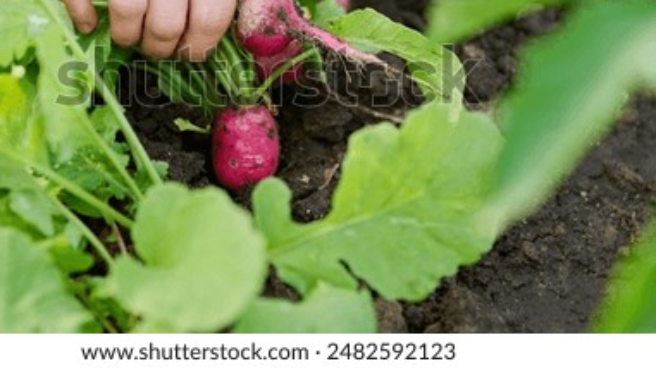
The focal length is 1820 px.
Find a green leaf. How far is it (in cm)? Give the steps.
Pixel: (393, 208)
Edge pixels: (278, 270), (500, 147)
Apparent span = sqrt((500 - 278)^2 + (270 - 147)^2) = 254 px
True span: about 10.7 cm
Distance from the camera = focal length * true span / apparent span = 1820 * 10.7 / 254 = 76.7 cm
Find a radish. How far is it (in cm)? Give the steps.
Pixel: (283, 24)
Edge pixels: (240, 7), (383, 64)
Apparent span = sqrt((383 - 240)^2 + (64 - 7)^2) = 154 px
True span: about 7.7 cm
Distance from the camera = focal length * true span / apparent span = 1820 * 7.7 / 154 = 91.0 cm
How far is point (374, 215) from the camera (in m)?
0.766
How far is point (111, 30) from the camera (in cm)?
88.6
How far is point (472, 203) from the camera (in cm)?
76.7
